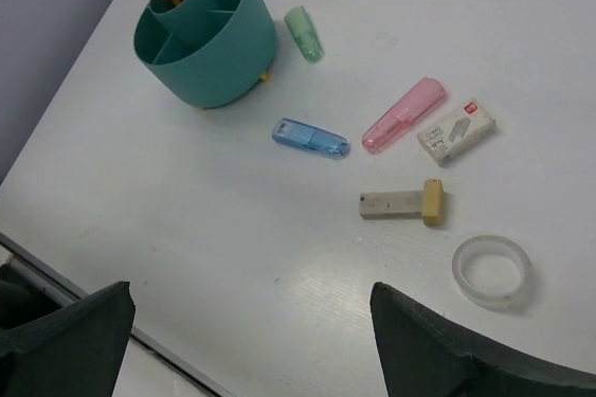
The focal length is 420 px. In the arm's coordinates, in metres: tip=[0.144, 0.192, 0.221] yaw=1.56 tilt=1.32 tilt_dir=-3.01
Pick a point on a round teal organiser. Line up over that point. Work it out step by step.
Round teal organiser: at (209, 47)
Spot straight below the gripper: (388, 361)
Gap right in the image ≈ -0.116 m
Gap up in the image ≈ 0.289 m
Image right, in the arm's axes = (cos(yaw), sin(yaw)) = (cos(1.56), sin(1.56)) = (0.011, 1.000)
Image up, in the arm's axes = (-sin(yaw), cos(yaw)) = (-1.000, 0.011)
Move = gap right * image right + gap up * image up = -0.116 * (0.011, 1.000) + 0.289 * (-1.000, 0.011) = (-0.290, -0.113) m
Target = tip + move = (0.144, 0.192) + (-0.290, -0.113) = (-0.146, 0.079) m
Length of the move = sqrt((-0.290)^2 + (-0.113)^2) = 0.311 m
Lined up before the move (within 0.02 m)? 0.311 >= 0.02, so no
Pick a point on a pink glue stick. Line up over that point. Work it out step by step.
Pink glue stick: at (425, 95)
Spot straight below the gripper: (388, 361)
Gap right in the image ≈ 0.060 m
Gap up in the image ≈ 0.227 m
Image right, in the arm's axes = (cos(yaw), sin(yaw)) = (cos(1.56), sin(1.56)) = (0.011, 1.000)
Image up, in the arm's axes = (-sin(yaw), cos(yaw)) = (-1.000, 0.011)
Move = gap right * image right + gap up * image up = 0.060 * (0.011, 1.000) + 0.227 * (-1.000, 0.011) = (-0.226, 0.062) m
Target = tip + move = (0.144, 0.192) + (-0.226, 0.062) = (-0.082, 0.254) m
Length of the move = sqrt((-0.226)^2 + 0.062^2) = 0.234 m
Lined up before the move (within 0.02 m)? 0.234 >= 0.02, so no
